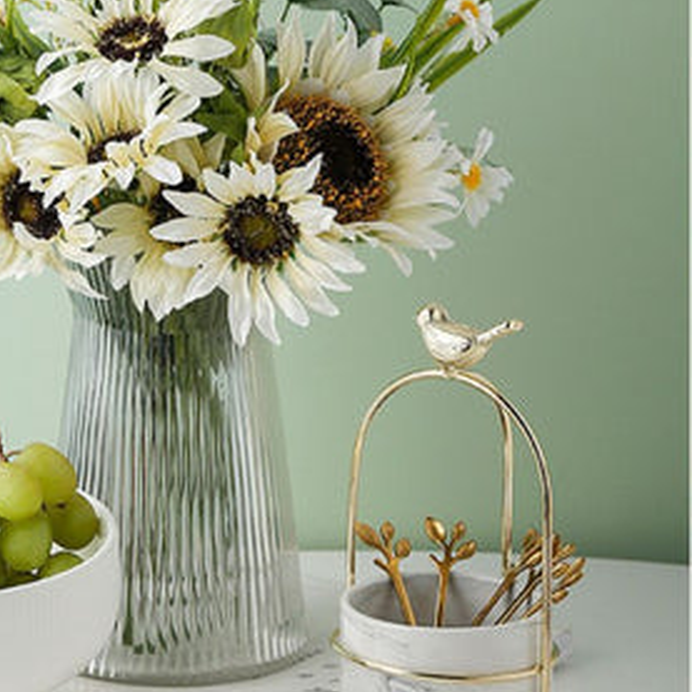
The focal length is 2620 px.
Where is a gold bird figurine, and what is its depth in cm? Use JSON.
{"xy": [458, 338], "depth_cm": 126.5}
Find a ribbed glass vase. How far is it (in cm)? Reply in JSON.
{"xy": [186, 488], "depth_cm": 139.6}
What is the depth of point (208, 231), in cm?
128.5
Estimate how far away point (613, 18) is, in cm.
166.7
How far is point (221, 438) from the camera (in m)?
1.401
